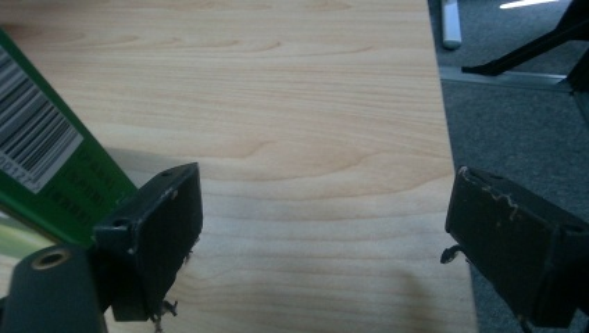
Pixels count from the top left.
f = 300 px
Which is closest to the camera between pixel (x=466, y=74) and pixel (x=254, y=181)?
Pixel (x=254, y=181)

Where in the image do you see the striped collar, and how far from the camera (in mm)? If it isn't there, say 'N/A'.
N/A

